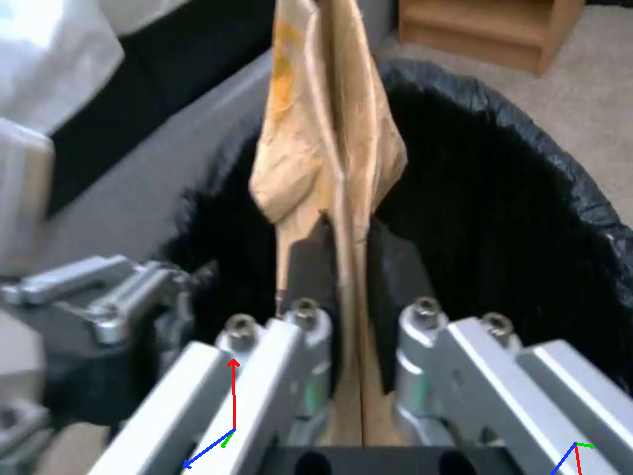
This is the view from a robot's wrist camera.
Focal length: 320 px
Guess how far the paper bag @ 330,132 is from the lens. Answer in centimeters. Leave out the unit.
12.0
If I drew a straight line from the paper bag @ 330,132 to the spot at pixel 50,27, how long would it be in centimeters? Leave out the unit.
46.4
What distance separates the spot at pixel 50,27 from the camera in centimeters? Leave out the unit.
39.5
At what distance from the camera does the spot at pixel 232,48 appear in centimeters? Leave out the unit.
64.4
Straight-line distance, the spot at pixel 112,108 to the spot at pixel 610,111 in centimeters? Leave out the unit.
97.0
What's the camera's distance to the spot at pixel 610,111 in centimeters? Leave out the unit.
67.5
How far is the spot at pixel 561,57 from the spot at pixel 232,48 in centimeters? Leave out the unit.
80.0
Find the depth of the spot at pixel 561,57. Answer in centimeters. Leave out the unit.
80.0
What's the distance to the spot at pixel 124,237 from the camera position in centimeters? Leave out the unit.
63.8
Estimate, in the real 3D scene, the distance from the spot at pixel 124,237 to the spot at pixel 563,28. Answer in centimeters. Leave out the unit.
109.0
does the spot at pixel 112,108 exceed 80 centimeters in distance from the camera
no
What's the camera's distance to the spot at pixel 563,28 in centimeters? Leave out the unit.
80.0
